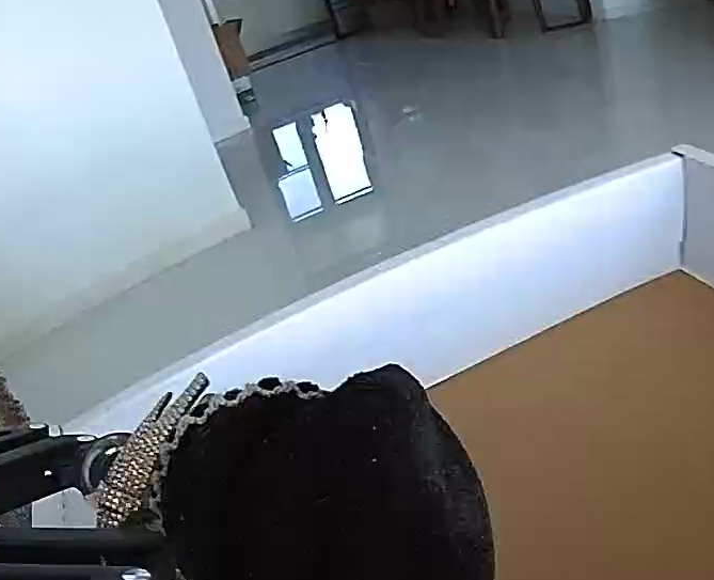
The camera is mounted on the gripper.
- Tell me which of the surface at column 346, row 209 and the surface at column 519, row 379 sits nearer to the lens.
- the surface at column 519, row 379
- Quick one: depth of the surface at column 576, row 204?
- about 44 cm
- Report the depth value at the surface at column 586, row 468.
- about 36 cm
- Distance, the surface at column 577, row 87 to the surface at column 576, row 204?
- about 283 cm
